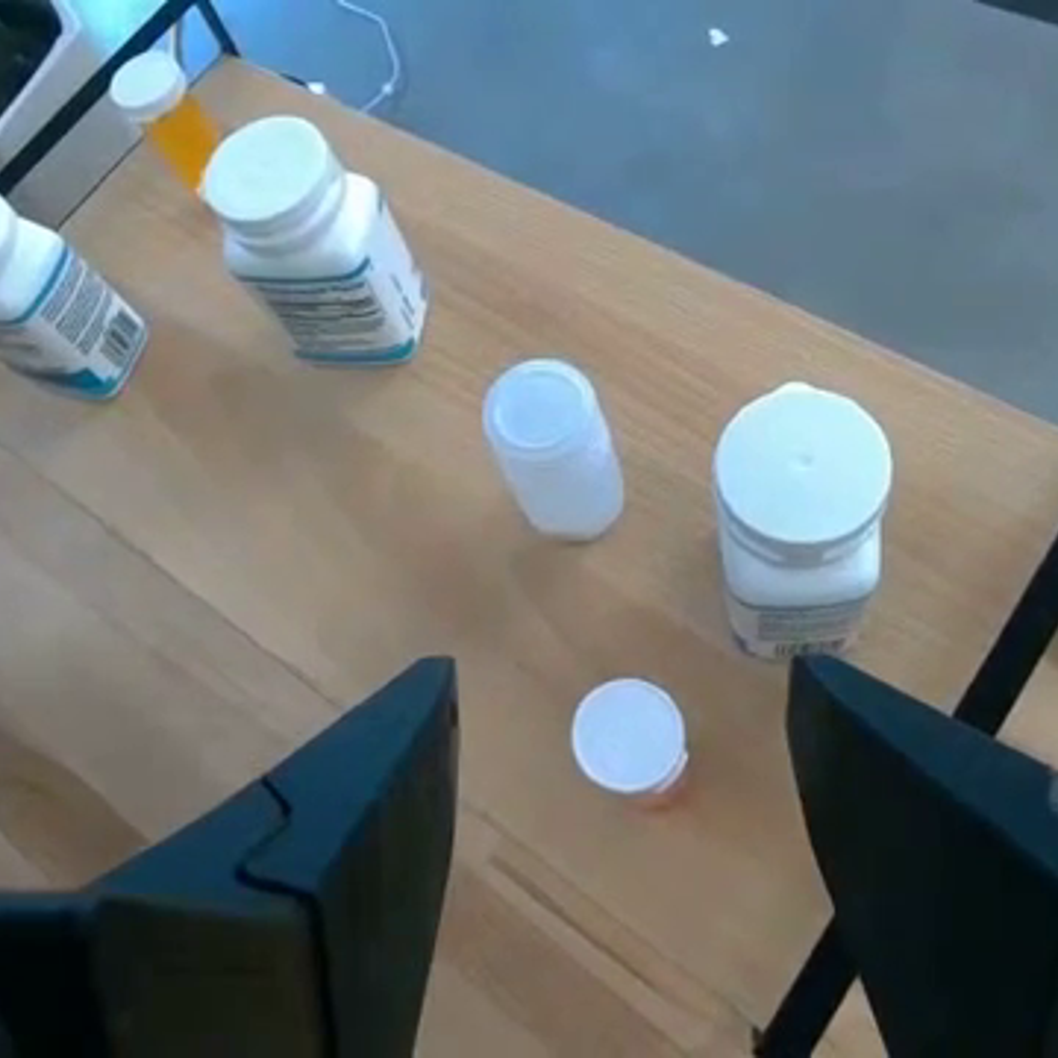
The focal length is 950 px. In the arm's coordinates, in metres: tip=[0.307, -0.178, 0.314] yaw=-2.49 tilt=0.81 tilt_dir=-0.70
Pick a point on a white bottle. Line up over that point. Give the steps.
White bottle: pixel (315, 251)
Spot straight below the gripper: (727, 852)
Offset right in the picture: about -0.108 m
Offset up in the picture: about 0.169 m
Picture right, in the arm's axes = (cos(yaw), sin(yaw)) = (cos(-2.49), sin(-2.49)) = (-0.795, -0.606)
Picture up, in the arm's axes = (-sin(yaw), cos(yaw)) = (0.606, -0.795)
Move = offset right * picture right + offset up * picture up = -0.108 * (-0.795, -0.606) + 0.169 * (0.606, -0.795) = (0.188, -0.069) m
Goal = tip + move = (0.307, -0.178) + (0.188, -0.069) = (0.495, -0.247) m
Length of the move = sqrt(0.188^2 + (-0.069)^2) = 0.200 m
Lined up already (within 0.02 m)? 0.200 >= 0.02, so no
